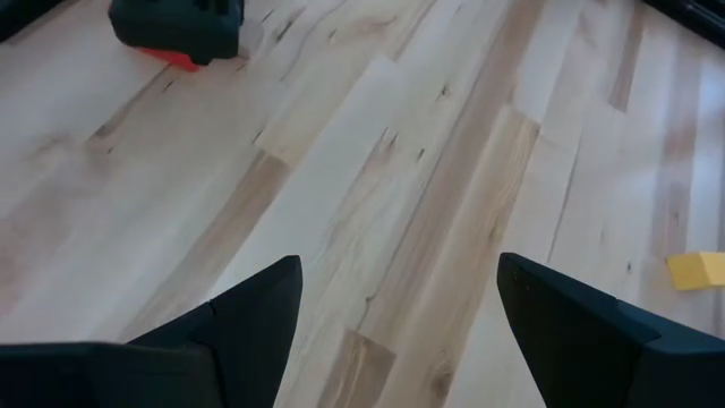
Tell me the sideways offset of the yellow block at (x=698, y=266) relative to the end effector. Give it in meters. Use signs: + is right. Answer: 0.28
How much does the wrist need to advance for the fingertips to be even with the yellow block at (x=698, y=266)? Give it in meters. Answer: 0.18
